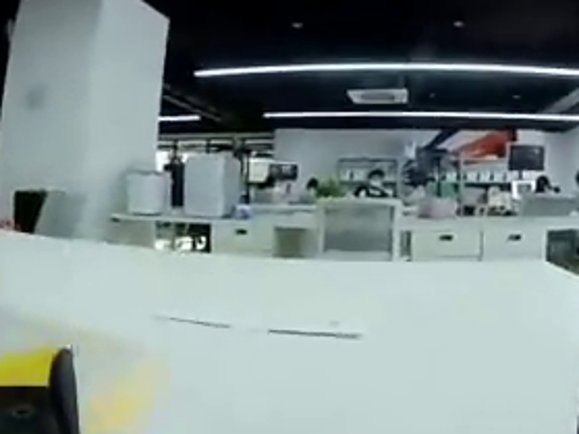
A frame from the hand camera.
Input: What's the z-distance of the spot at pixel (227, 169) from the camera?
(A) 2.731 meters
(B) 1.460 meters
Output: A
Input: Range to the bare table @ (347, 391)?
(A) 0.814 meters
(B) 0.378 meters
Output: B
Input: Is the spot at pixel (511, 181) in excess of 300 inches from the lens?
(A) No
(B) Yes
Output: A
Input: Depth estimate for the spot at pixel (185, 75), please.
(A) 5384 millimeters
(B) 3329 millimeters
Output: A
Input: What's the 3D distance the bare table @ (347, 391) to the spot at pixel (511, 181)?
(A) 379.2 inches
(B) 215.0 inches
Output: B
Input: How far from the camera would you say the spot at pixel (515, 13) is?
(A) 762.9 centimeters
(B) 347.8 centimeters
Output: B
